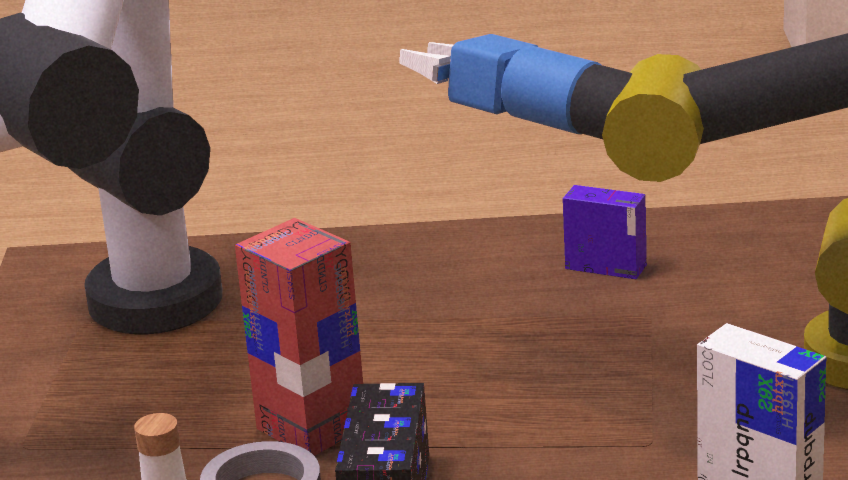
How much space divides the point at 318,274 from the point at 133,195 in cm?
28.9

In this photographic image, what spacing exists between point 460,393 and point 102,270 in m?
0.422

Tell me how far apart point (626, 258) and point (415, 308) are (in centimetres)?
21.8

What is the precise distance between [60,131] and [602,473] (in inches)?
21.30

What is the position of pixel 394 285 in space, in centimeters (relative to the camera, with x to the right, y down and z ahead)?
(-3.0, 4.6, 209.6)

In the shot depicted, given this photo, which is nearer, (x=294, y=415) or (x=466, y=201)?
(x=294, y=415)

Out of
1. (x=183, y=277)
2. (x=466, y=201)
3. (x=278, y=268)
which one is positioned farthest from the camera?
(x=466, y=201)

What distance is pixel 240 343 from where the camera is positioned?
2008mm

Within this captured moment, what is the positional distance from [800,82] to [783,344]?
23.6 cm

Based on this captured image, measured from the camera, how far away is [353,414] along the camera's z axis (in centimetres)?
173.5

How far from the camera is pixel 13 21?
1.723 metres

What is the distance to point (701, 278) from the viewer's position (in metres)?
2.067

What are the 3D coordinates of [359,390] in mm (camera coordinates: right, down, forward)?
(-55, 129, 1769)

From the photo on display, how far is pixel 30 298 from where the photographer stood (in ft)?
6.963

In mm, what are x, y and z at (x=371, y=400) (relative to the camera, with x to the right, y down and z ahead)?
(-45, 137, 1753)

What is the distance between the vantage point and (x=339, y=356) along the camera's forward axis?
1803 mm

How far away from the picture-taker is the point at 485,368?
76.19 inches

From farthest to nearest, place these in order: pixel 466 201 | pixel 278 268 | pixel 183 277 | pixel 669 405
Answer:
pixel 466 201 → pixel 183 277 → pixel 669 405 → pixel 278 268

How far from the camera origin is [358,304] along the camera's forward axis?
2.065 m

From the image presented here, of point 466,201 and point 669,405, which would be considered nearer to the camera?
point 669,405

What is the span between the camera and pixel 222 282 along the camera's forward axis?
2.126 m

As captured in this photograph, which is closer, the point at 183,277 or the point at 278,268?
the point at 278,268

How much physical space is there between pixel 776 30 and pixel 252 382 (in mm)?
2860
